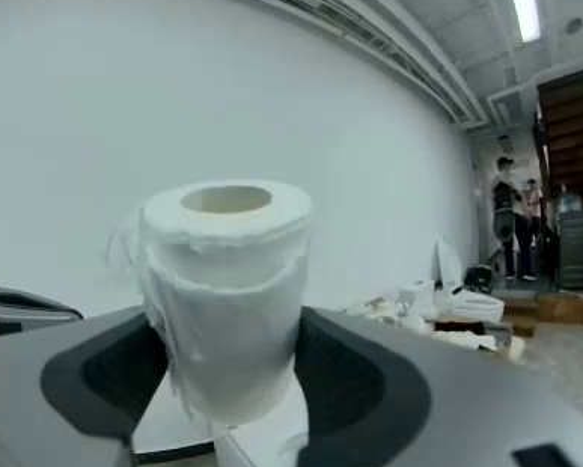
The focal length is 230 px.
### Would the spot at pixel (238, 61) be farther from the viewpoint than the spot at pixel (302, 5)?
no

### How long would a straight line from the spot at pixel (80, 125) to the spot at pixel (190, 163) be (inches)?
Measured point to point, the spot at pixel (80, 125) and the spot at pixel (190, 163) are 18.5 inches apart.

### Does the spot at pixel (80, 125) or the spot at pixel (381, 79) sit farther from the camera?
Between the spot at pixel (80, 125) and the spot at pixel (381, 79), the greater distance from the camera belongs to the spot at pixel (381, 79).

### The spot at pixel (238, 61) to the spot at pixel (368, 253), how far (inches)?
A straight line from the spot at pixel (238, 61) to the spot at pixel (368, 253) would be 55.3 inches long.

